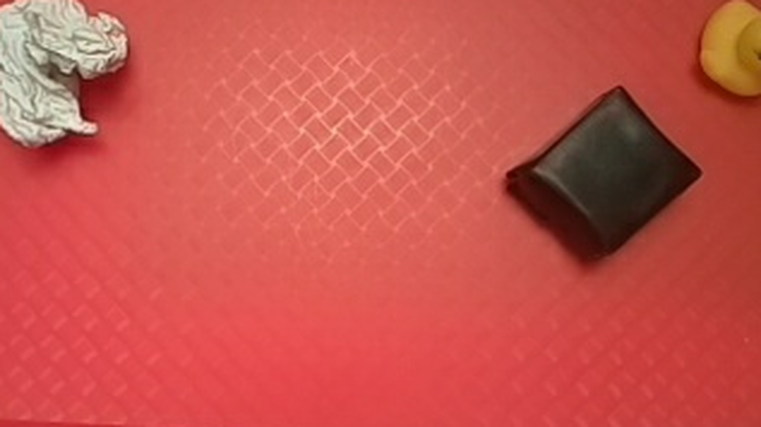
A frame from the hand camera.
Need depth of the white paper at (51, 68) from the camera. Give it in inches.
10.9 inches.

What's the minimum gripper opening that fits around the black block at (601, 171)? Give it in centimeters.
5.1 centimeters.

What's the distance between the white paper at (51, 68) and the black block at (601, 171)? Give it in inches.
7.7 inches.

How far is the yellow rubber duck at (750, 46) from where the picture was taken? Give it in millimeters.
276 millimeters.

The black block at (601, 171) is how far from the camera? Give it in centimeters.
27.3 centimeters.

